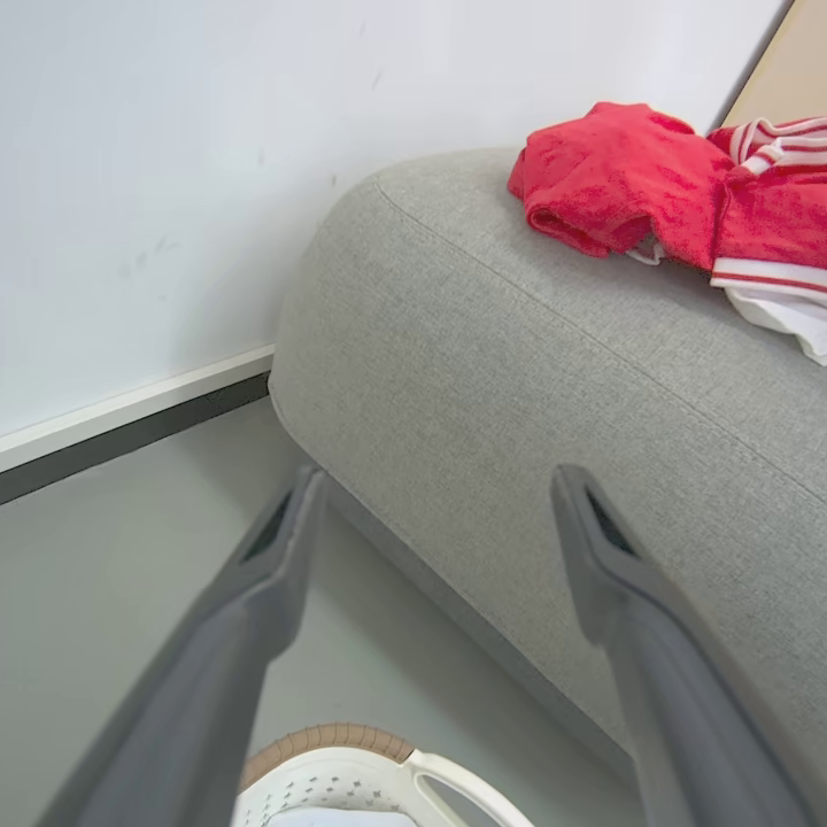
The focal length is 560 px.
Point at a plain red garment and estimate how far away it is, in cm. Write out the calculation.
Position in the image: (615, 176)
Opposite edges: (518, 157), (715, 202)
Span in pixels = √((715 − 518)² + (202 − 157)²) = 202 px
Physical span ≈ 12.9 cm
Distance from the camera = focal length × physical span / span in pixels = 560 × 12.9 / 202 = 35.8 cm
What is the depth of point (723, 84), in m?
1.242
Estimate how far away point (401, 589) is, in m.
0.547
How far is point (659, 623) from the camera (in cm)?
7.1
